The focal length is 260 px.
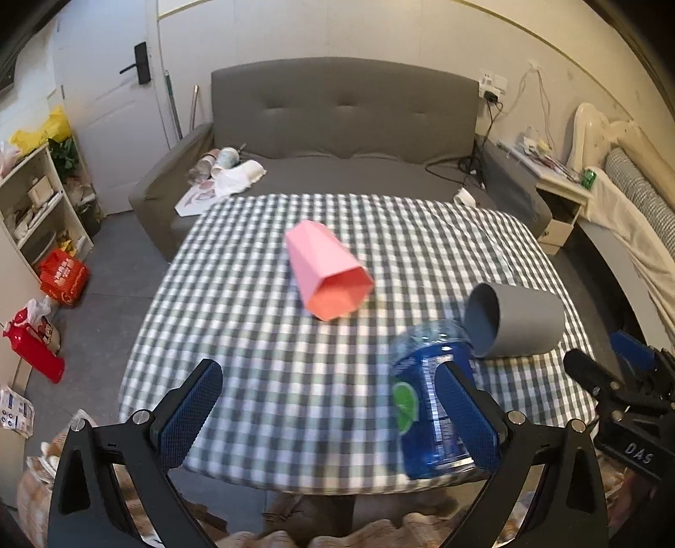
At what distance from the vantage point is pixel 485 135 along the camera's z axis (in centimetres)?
89.8

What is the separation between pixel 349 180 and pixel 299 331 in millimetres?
741

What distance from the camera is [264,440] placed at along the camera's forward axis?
178 millimetres

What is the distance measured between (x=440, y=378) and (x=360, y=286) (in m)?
0.153

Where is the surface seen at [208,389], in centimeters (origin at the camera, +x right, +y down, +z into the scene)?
(-4.8, 4.0, 9.1)

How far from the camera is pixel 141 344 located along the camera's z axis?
226 mm

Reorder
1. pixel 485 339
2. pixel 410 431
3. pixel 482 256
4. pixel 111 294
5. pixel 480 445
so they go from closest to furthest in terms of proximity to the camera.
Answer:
pixel 480 445 < pixel 410 431 < pixel 485 339 < pixel 482 256 < pixel 111 294

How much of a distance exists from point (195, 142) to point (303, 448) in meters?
1.115

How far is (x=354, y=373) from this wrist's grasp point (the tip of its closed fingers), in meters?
0.099

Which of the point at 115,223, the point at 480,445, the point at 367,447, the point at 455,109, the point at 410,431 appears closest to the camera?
the point at 480,445

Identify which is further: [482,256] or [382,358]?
[482,256]

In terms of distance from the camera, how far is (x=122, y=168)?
1107mm

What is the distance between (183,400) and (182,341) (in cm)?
18.7

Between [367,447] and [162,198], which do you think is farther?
[162,198]

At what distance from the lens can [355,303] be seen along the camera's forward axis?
26.0cm

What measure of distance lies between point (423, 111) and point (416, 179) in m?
0.334

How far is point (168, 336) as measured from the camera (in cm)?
23.5

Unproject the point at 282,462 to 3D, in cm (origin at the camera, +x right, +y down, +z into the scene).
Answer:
(-3.5, 13.5, 16.7)

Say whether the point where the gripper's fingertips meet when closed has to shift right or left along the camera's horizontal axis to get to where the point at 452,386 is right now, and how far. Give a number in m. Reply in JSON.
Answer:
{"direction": "right", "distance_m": 0.051}

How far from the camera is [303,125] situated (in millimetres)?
914

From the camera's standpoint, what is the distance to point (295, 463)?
167 mm

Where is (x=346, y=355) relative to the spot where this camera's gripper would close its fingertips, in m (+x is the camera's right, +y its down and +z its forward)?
(0.017, 0.026, 0.099)

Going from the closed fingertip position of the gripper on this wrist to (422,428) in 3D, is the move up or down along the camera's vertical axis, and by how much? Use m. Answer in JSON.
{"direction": "down", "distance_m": 0.053}

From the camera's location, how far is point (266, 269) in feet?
0.978

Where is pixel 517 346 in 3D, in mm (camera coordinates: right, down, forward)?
(172, 53, 185)

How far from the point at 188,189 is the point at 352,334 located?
923 mm
